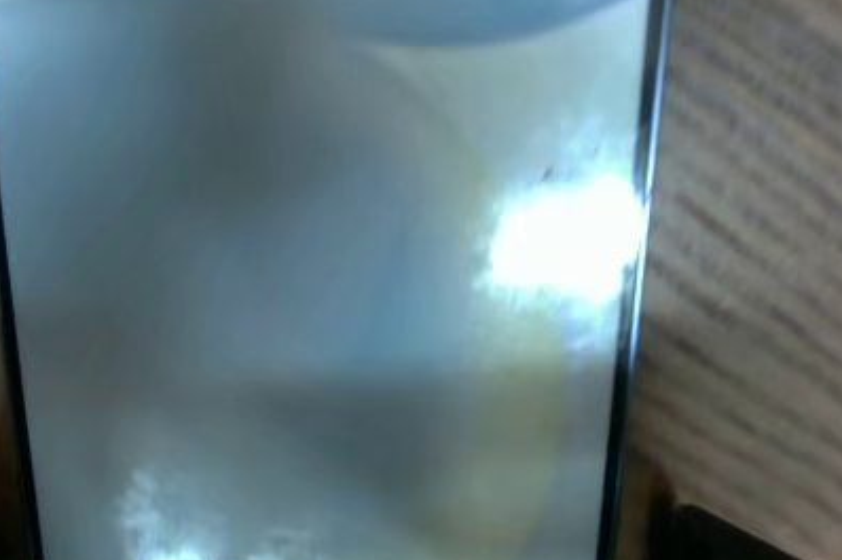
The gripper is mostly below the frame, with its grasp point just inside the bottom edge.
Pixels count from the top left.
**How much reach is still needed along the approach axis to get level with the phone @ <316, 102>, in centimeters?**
0.7

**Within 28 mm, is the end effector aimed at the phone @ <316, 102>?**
no

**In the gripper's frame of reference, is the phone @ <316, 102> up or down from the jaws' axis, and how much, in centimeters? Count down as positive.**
-5.8

